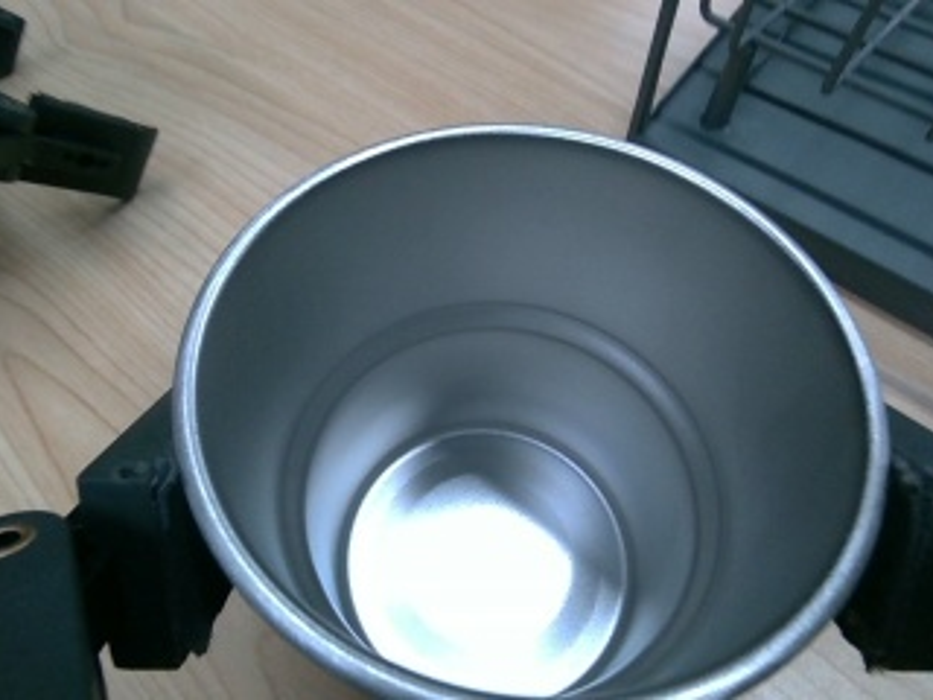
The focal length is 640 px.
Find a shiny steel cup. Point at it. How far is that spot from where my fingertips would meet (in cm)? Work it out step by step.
Where the fingertips would meet: at (500, 398), depth ≈ 11.2 cm
Shiny steel cup: at (532, 421), depth ≈ 13.0 cm
Forward = object depth - fingertip depth = 13.0 - 11.2 = 1.8 cm
Right of the fingertips ≈ 0.8 cm
Down from the fingertips ≈ 0.6 cm
Total distance = √(forward² + right² + down²) = √(1.8² + 0.8² + 0.6²) = 2.1 cm
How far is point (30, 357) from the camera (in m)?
0.17
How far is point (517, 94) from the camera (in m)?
0.24
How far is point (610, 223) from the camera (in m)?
0.09
